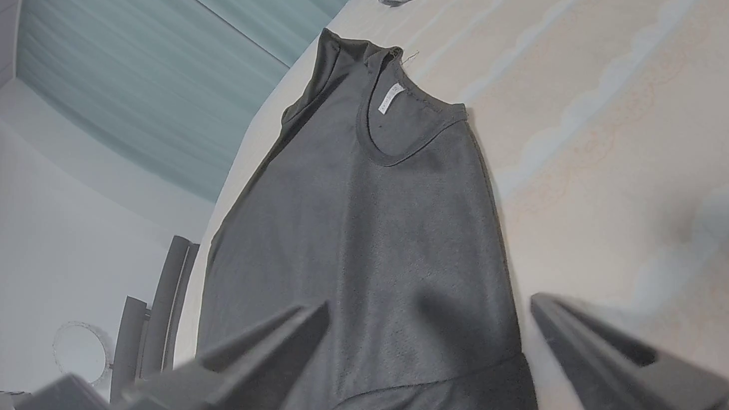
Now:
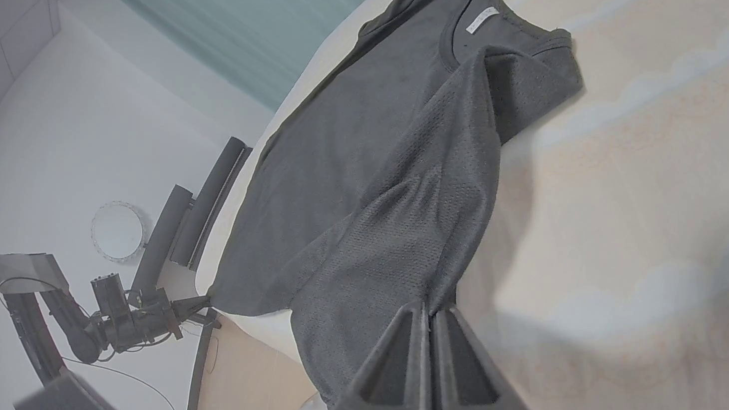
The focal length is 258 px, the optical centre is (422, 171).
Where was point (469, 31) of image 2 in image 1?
[381, 111]
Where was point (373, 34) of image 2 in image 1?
[295, 120]
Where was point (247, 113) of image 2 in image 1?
[186, 208]
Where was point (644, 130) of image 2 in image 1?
[545, 189]
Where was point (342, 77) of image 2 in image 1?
[274, 167]
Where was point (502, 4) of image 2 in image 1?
[406, 79]
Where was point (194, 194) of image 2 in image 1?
[148, 303]
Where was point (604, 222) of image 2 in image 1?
[528, 283]
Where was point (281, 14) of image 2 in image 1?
[204, 101]
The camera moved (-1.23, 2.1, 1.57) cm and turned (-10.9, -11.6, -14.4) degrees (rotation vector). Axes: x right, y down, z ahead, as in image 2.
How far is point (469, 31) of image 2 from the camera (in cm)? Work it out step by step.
In image 1: (381, 111)
Lens distortion: too large to triangulate
Depth ~ 20.8 cm
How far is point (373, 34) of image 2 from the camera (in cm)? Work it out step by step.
In image 1: (295, 120)
Lens distortion: too large to triangulate
Depth ~ 37.6 cm
